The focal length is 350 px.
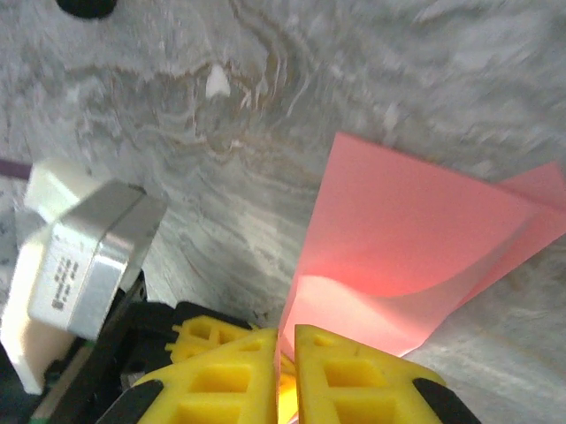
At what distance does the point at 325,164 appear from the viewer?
5.78 inches

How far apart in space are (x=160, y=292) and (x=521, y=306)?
0.730 feet

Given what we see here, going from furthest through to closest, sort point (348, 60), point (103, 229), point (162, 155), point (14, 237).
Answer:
1. point (14, 237)
2. point (162, 155)
3. point (348, 60)
4. point (103, 229)

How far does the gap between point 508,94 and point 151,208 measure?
0.121m

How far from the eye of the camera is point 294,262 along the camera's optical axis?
6.42 inches

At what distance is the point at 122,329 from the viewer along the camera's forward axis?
0.145 metres

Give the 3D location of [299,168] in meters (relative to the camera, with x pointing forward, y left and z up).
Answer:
(0.156, -0.007, 0.020)

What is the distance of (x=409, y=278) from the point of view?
0.126 meters

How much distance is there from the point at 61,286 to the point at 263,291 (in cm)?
9.5

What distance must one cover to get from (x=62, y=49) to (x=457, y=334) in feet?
1.366

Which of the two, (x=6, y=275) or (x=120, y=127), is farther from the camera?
(x=6, y=275)

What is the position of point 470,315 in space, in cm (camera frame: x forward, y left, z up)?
(11.4, -6.2, -3.4)

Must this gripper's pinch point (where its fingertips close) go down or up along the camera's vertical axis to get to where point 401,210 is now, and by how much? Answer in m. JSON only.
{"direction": "up", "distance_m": 0.036}

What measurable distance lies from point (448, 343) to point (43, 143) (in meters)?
0.476

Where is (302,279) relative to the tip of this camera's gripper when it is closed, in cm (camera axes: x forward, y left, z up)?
(6.6, -0.7, 0.4)

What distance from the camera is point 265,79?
0.165 m

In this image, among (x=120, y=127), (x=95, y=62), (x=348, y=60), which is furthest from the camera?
(x=95, y=62)

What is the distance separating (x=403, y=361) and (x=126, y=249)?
0.081m

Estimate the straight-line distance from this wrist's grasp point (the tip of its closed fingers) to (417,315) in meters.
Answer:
0.057

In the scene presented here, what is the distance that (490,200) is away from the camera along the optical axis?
0.349 feet

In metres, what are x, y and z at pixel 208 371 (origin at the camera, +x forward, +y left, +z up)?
(0.071, 0.016, -0.033)

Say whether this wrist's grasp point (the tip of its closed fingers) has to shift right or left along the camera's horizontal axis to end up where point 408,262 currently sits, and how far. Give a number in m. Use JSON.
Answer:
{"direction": "right", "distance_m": 0.044}

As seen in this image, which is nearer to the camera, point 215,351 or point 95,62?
point 215,351

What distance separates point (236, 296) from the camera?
19.4cm

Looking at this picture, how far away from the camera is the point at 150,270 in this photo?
0.849 ft

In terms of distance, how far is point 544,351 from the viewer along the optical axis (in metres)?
0.101

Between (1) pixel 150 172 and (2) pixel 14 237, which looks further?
(2) pixel 14 237
